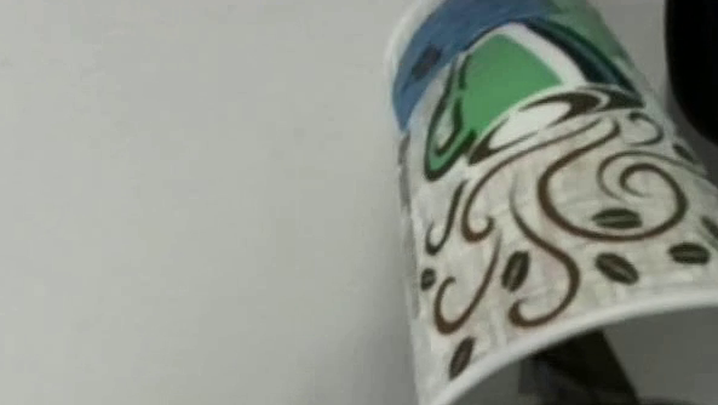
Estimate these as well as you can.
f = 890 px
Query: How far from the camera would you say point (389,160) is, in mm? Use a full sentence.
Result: Point (389,160) appears at a camera distance of 274 millimeters.
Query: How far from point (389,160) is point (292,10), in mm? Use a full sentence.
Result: Measured point to point, point (292,10) and point (389,160) are 52 millimeters apart.
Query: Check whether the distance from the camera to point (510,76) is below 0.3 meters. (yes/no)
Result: Yes.
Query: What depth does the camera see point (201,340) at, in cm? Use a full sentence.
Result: Measured from the camera, point (201,340) is 28.3 centimeters away.
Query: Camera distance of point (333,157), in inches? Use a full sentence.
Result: Along the camera's viewing axis, point (333,157) is 10.7 inches out.
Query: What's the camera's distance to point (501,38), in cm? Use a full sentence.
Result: Measured from the camera, point (501,38) is 21.3 centimeters away.
